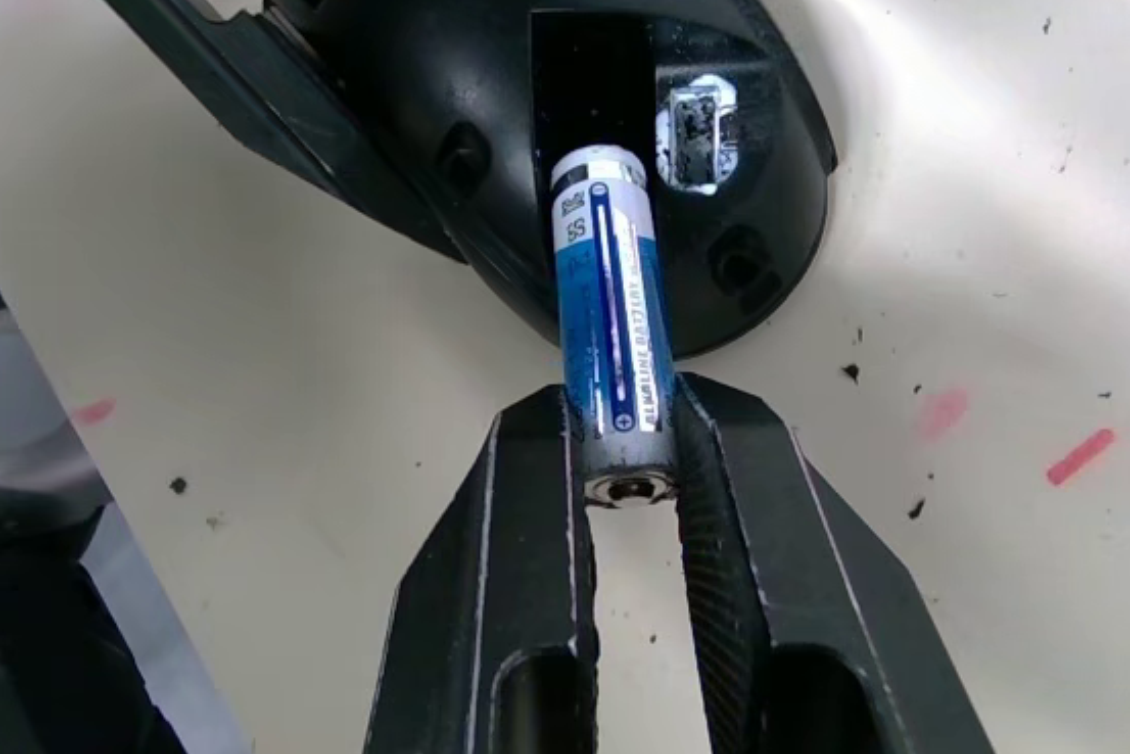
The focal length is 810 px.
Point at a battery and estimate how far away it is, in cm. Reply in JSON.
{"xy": [607, 258], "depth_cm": 10.3}
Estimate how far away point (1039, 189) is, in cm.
12.6
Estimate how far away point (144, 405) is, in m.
0.16
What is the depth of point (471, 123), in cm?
12.3
